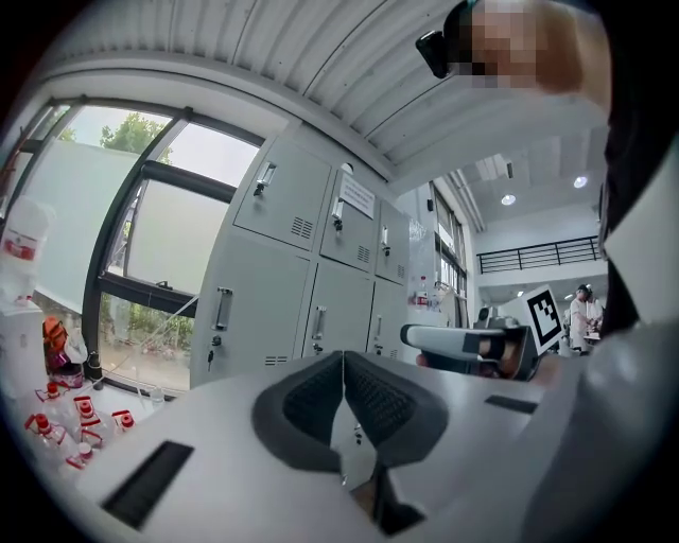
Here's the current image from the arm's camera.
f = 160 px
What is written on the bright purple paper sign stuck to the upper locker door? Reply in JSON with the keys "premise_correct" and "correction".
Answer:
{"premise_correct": false, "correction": "The paper sign on the upper locker door is white, not bright purple, and its text is too small to read."}
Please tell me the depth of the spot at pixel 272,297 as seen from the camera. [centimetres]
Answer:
44.5
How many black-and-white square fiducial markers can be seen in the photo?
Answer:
There is one black-and-white square marker.
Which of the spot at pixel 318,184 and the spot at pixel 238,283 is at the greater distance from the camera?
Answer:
spot at pixel 318,184
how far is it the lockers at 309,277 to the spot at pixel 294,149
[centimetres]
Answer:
51.9
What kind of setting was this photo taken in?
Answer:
It was taken indoors, in a bright room with large windows and a white ribbed ceiling.
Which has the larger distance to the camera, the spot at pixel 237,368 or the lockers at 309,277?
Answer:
lockers at 309,277
